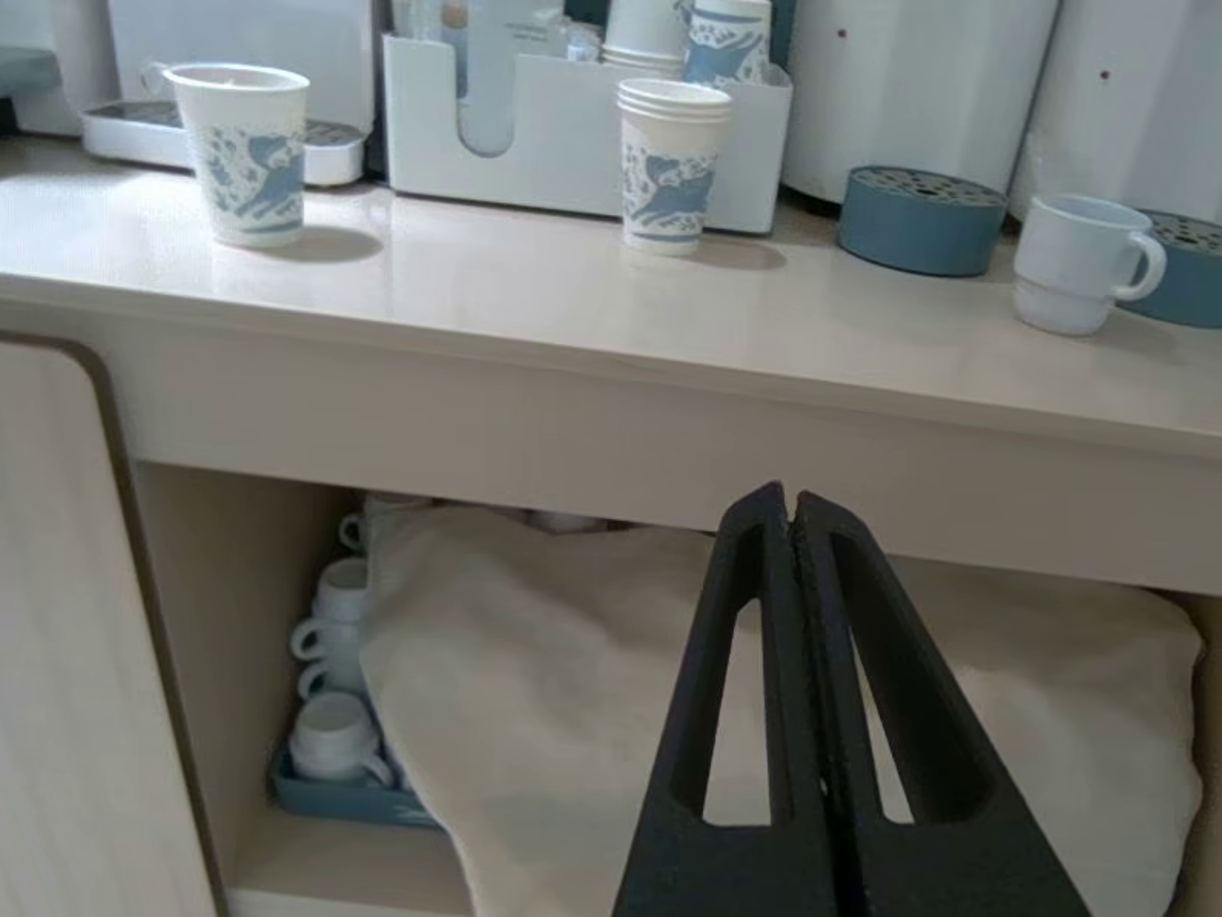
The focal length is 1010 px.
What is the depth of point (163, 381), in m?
0.55
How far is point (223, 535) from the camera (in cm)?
70.8
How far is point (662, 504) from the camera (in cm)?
58.0
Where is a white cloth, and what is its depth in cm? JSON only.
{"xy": [528, 624], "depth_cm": 82.2}
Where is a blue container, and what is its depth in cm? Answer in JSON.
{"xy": [310, 796], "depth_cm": 84.8}
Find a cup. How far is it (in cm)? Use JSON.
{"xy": [1081, 240], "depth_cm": 60.7}
